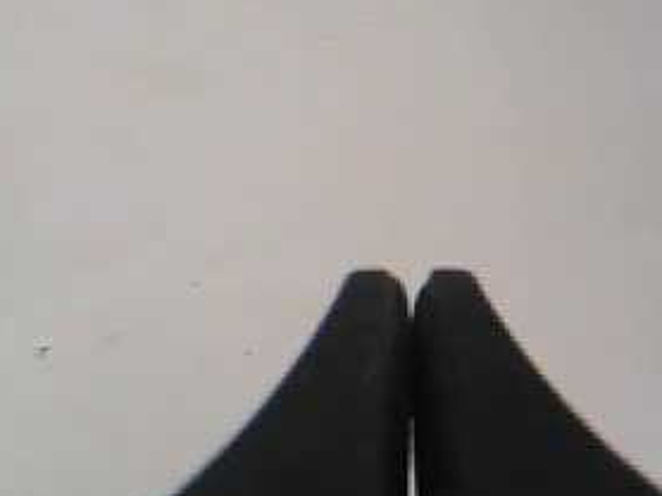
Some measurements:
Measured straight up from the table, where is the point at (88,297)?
0 mm
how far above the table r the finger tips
171 mm
